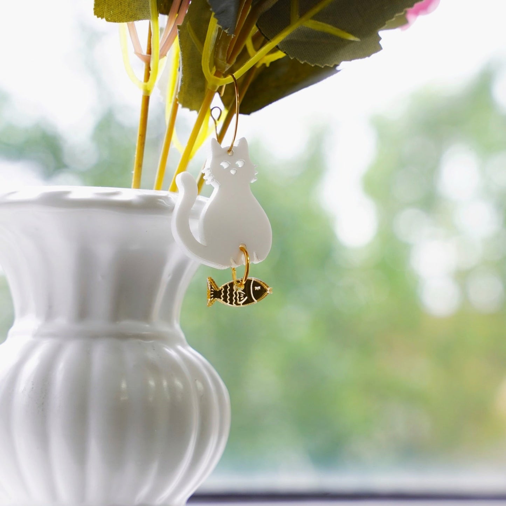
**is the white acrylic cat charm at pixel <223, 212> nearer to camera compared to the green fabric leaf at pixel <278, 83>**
yes

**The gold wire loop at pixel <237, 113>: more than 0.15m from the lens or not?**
yes

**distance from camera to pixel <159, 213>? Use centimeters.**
around 25.0cm

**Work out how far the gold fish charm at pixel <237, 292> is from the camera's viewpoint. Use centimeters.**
around 26.5cm

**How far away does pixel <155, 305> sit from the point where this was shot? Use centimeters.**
around 26.4cm

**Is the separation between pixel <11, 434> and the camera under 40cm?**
yes

